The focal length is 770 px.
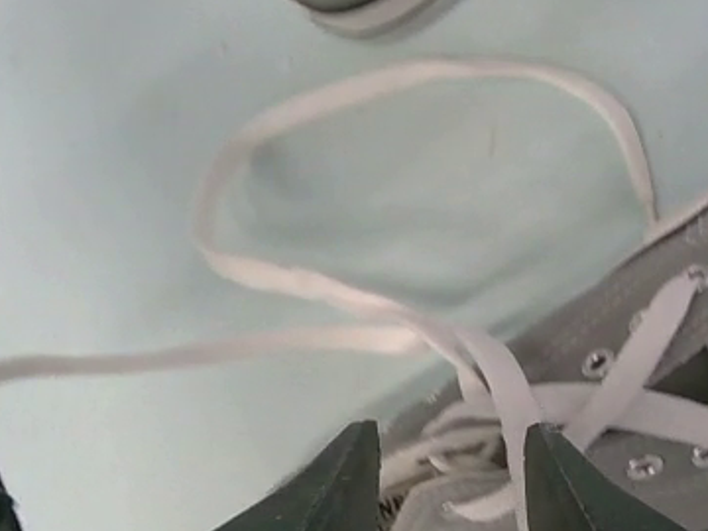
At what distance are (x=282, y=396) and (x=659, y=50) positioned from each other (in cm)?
17.7

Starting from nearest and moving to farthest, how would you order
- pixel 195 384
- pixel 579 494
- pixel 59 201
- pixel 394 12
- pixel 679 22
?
pixel 579 494 < pixel 679 22 < pixel 394 12 < pixel 195 384 < pixel 59 201

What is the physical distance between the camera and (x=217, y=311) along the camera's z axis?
1.000 ft

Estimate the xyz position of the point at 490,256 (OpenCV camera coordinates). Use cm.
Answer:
(4.6, -0.3, 25.9)

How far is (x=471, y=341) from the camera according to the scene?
0.628ft

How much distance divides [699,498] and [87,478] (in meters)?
0.24

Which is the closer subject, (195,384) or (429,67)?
(429,67)

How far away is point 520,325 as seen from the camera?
0.25 meters

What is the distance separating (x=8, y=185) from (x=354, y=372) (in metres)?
0.18

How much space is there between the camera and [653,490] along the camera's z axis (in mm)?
190

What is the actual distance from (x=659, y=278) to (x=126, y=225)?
21.8 centimetres

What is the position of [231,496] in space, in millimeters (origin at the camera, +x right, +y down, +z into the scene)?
(-47, 88, 294)

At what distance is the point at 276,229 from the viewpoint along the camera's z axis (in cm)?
29.7

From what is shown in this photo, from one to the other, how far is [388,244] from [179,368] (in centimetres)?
9.9

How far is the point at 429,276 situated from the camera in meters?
0.27

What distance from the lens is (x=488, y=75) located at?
266 millimetres

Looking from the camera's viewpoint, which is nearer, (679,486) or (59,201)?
(679,486)

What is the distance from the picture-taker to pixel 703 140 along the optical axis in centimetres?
23.2

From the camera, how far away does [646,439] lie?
180mm

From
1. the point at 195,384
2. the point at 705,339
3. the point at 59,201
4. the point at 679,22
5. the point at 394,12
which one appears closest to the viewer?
the point at 705,339

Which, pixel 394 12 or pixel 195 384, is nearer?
pixel 394 12

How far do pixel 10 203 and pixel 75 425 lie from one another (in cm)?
10.1

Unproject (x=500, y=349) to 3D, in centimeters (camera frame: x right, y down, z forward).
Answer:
(3.6, 2.1, 18.8)
